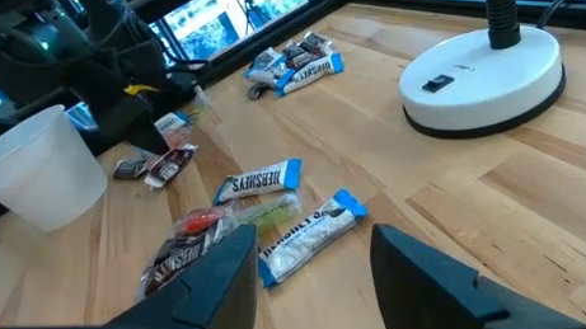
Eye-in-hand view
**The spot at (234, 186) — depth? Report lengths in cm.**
39.8 cm

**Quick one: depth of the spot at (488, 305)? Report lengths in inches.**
2.5 in

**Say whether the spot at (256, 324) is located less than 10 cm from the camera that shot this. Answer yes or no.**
No

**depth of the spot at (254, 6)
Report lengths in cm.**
346.5 cm

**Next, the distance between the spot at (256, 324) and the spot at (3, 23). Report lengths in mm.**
357 mm

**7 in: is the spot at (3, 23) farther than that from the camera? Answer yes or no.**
Yes

